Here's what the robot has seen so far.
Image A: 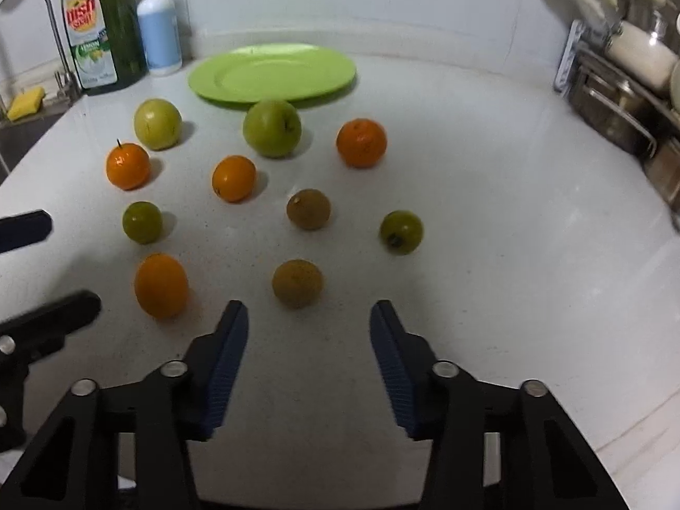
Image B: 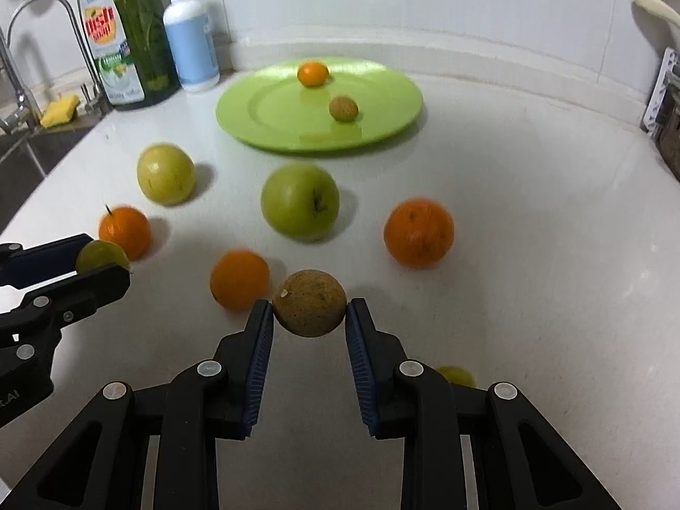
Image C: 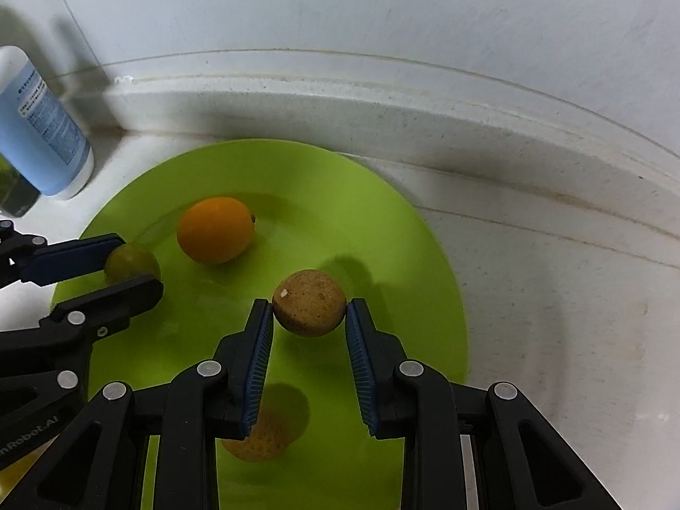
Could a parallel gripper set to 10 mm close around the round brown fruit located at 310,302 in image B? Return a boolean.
false

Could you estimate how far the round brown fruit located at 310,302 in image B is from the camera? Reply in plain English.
Roughly 113 mm from the viewpoint.

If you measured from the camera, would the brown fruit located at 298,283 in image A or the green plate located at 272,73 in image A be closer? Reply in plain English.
The brown fruit.

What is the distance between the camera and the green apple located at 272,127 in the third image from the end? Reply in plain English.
246 mm, roughly.

